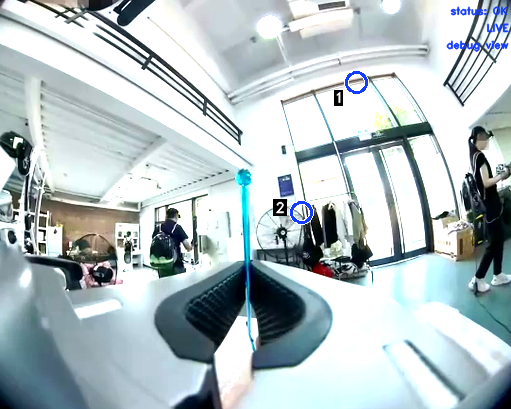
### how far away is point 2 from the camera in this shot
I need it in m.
2.76 metres or so.

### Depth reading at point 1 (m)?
Looks like 2.55 metres.

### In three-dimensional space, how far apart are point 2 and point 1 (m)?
About 3.85 metres.

